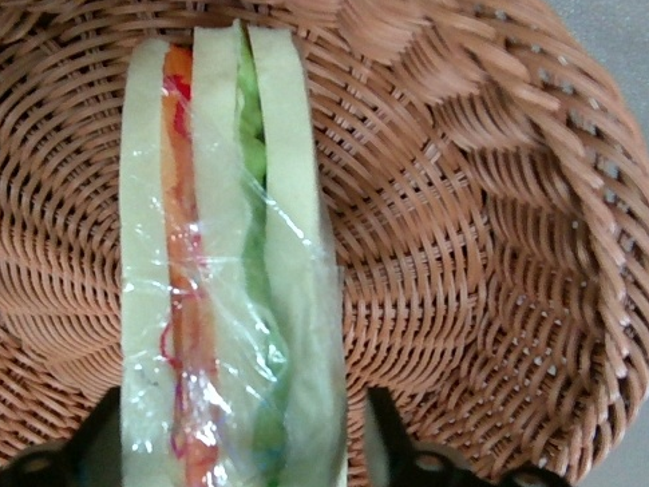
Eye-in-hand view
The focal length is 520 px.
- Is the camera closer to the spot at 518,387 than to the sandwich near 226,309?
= no
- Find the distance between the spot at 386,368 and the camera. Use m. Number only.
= 0.219
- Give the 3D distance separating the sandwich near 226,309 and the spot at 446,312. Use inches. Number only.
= 4.3
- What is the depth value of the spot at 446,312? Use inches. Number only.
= 8.0
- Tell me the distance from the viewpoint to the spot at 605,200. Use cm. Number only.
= 12.8
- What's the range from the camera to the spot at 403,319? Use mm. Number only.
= 204
